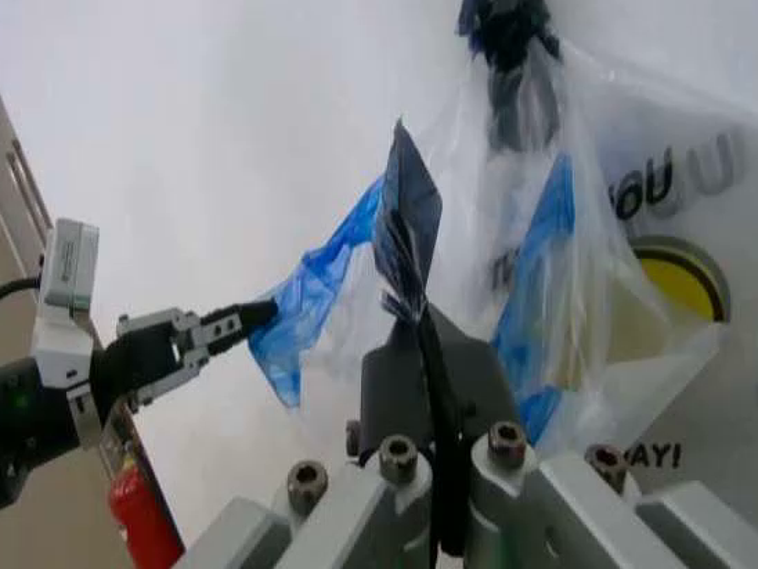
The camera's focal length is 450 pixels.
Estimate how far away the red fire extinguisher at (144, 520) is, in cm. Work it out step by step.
Actual size ≈ 8.8 cm
Edge pixels: (122, 530), (163, 512)
Size in the image = √((163 - 122)² + (530 - 512)²) = 45 px
Distance from the camera = focal length · actual size / size in the image = 450 · 8.8 / 45 = 88.0 cm
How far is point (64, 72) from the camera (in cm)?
65.4
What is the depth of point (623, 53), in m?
0.333
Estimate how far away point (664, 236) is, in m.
0.336
